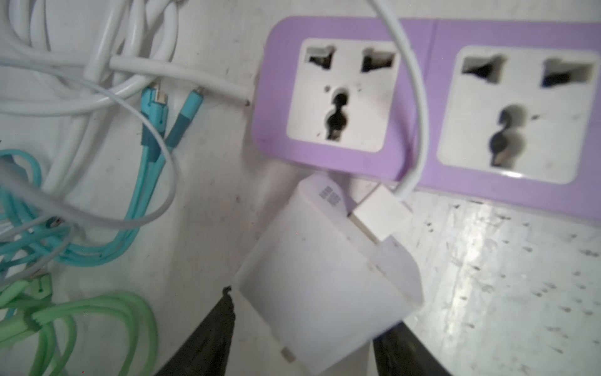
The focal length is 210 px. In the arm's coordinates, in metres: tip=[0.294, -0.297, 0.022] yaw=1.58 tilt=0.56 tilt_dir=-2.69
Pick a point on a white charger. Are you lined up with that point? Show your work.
White charger: at (325, 276)
Where the gripper would land: (297, 305)
Offset right in the picture ≈ 0.016 m
Offset up in the picture ≈ 0.023 m
Picture right, in the arm's axes = (cos(yaw), sin(yaw)) = (cos(1.58), sin(1.58)) = (-0.009, 1.000)
Picture up, in the arm's axes = (-sin(yaw), cos(yaw)) = (-1.000, -0.009)
Move = offset right × picture right + offset up × picture up = 0.016 × (-0.009, 1.000) + 0.023 × (-1.000, -0.009) = (-0.023, 0.016) m
Target = tip + move = (0.294, -0.297) + (-0.023, 0.016) = (0.271, -0.281) m
Length of the move = √((-0.023)² + 0.016²) = 0.028 m
Lined up (within 0.02 m)? 0.028 ≥ 0.02, so no
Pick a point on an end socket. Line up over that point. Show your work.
End socket: at (341, 94)
Where the gripper would land: (297, 305)
Offset right in the picture ≈ 0.022 m
Offset up in the picture ≈ 0.081 m
Picture right, in the arm's axes = (cos(yaw), sin(yaw)) = (cos(1.58), sin(1.58)) = (-0.009, 1.000)
Picture up, in the arm's axes = (-sin(yaw), cos(yaw)) = (-1.000, -0.009)
Move = offset right × picture right + offset up × picture up = 0.022 × (-0.009, 1.000) + 0.081 × (-1.000, -0.009) = (-0.081, 0.021) m
Target = tip + move = (0.294, -0.297) + (-0.081, 0.021) = (0.213, -0.276) m
Length of the move = √((-0.081)² + 0.021²) = 0.084 m
Lined up before moving (within 0.02 m)? 0.084 ≥ 0.02, so no
